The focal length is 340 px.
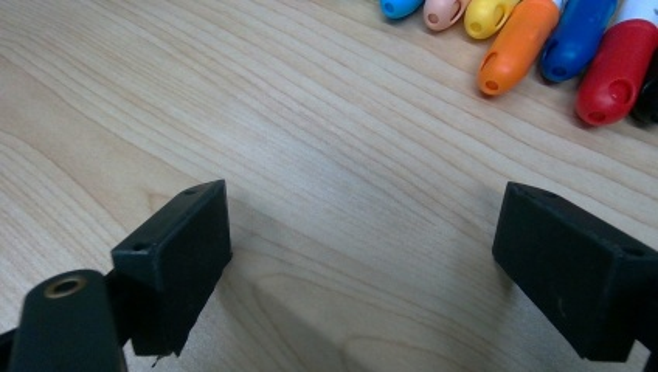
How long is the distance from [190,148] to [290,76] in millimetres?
48

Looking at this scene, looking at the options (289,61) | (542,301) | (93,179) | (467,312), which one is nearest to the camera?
(542,301)

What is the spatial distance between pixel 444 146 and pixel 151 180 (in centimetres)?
10.2

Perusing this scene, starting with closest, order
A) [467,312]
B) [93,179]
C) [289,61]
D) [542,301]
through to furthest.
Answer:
1. [542,301]
2. [467,312]
3. [93,179]
4. [289,61]

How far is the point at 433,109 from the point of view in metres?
0.13

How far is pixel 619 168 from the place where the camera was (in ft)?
0.38

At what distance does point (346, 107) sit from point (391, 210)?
44 mm

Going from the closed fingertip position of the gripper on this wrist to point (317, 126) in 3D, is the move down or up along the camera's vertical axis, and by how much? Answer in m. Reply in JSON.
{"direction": "up", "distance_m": 0.028}

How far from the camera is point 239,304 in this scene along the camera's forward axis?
0.10 m

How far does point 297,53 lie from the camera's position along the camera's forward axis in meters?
0.14

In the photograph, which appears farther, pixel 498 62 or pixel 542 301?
pixel 498 62

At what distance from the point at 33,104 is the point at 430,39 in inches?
6.36

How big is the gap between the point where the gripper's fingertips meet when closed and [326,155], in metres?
0.02

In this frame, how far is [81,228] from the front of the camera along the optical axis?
0.347 ft

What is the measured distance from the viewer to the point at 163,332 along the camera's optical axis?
0.202ft

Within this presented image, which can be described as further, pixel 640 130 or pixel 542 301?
pixel 640 130

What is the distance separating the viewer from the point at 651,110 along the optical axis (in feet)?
0.38

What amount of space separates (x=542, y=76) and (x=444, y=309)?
10.2cm

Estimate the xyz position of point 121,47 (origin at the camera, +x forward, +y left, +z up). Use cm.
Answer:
(14.4, 8.9, 5.9)

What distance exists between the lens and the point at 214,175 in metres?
0.11

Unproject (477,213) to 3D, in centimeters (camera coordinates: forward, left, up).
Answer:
(10.7, -4.7, -0.9)

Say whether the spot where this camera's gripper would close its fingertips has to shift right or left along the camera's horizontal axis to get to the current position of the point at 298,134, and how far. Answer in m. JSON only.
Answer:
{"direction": "left", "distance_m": 0.020}

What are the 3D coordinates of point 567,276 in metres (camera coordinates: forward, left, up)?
(0.067, -0.047, -0.018)

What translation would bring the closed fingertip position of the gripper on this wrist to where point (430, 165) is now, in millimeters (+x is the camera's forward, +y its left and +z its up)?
(3, -26, 14)

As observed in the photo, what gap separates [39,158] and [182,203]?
0.08 m

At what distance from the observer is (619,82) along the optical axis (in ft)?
0.37

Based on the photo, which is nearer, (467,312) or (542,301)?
(542,301)
